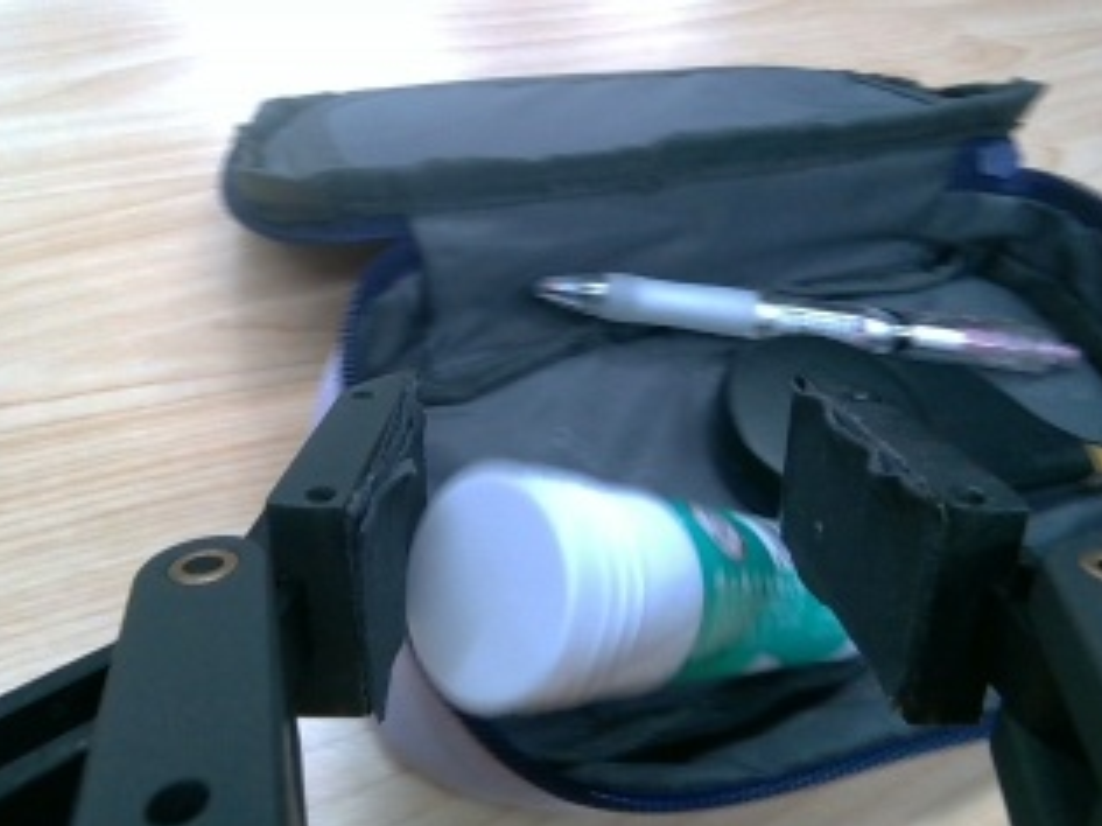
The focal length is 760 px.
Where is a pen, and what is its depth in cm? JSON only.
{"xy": [802, 323], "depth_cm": 18.8}
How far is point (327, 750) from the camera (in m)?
0.140
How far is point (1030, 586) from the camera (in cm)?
7.1
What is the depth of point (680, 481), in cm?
17.4
